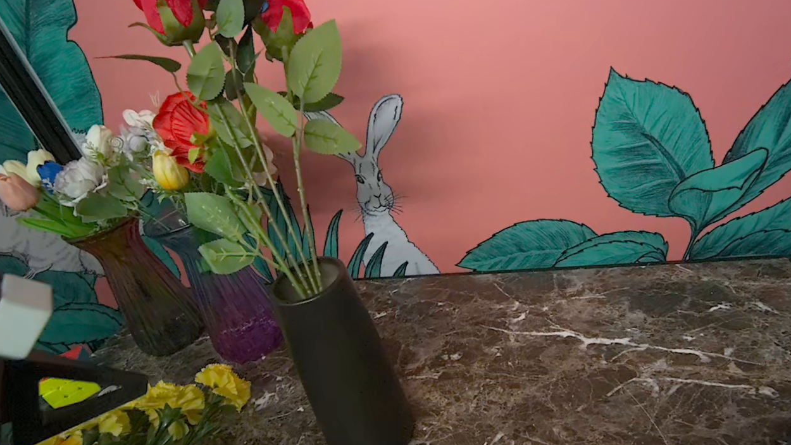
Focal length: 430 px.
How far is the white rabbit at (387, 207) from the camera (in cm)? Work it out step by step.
Real size ≈ 24.9 cm
Edge pixels: (368, 118), (400, 266)
Apparent size = sqrt((400 - 368)^2 + (266 - 118)^2) = 151 px
Depth = focal length * real size / apparent size = 430 * 24.9 / 151 = 70.9 cm
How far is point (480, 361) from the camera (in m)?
0.56
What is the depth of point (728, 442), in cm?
41.3
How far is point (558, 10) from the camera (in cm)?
53.6
